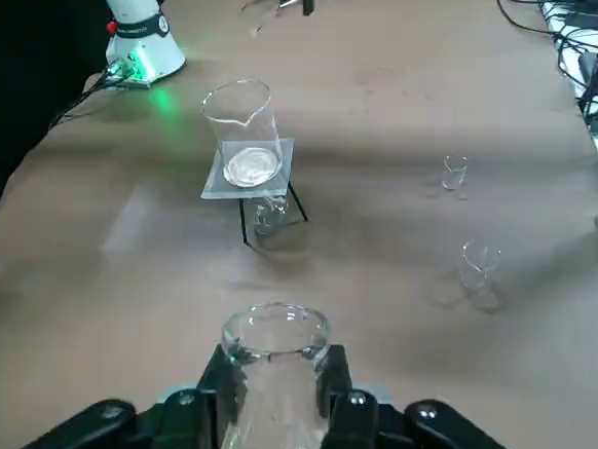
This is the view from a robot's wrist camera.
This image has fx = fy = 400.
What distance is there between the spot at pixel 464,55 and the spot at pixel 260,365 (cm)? around 100.6 cm
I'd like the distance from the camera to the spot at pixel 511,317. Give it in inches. around 20.9 in
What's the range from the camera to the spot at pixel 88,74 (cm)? around 109.5 cm
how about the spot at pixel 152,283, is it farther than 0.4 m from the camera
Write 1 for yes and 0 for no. 1
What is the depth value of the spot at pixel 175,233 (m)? around 0.714 m
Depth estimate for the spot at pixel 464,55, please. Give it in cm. around 93.6 cm
